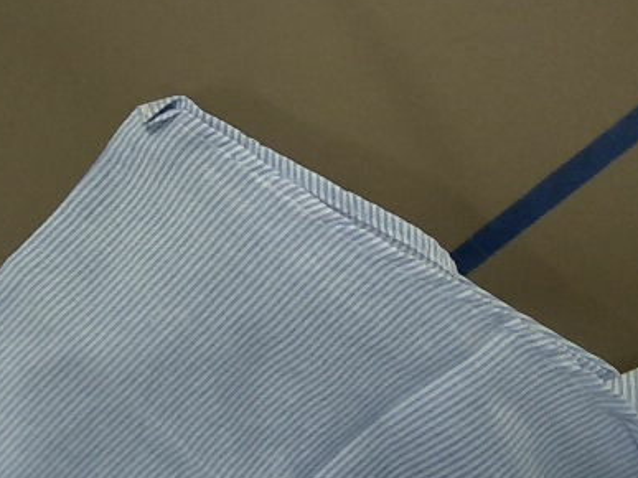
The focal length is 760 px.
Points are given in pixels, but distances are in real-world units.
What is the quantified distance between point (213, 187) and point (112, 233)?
41 millimetres

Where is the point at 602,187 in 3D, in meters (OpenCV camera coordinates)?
(0.094, -0.017, 0.257)

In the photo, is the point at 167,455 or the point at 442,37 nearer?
the point at 442,37

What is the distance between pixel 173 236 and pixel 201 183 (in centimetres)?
2.2

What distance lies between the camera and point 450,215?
26.2 cm

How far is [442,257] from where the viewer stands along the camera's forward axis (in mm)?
243

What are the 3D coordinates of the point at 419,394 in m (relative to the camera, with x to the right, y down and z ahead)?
(0.032, 0.050, 0.250)

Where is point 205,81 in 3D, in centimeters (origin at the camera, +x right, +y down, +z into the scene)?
(-3.9, -5.4, 25.6)

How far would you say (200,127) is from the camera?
24.4cm

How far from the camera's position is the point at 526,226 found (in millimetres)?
261

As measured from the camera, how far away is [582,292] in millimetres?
265

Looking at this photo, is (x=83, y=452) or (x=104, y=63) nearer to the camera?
(x=104, y=63)

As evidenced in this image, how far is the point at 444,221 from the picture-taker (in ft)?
0.861

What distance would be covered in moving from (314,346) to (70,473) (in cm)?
10.5

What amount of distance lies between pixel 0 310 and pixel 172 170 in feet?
0.273

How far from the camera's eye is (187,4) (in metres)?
0.250

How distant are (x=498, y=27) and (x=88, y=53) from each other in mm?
138

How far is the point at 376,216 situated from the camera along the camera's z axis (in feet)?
0.799

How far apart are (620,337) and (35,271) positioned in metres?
0.205

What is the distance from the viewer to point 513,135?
0.835 ft

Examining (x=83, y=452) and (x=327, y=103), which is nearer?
(x=327, y=103)
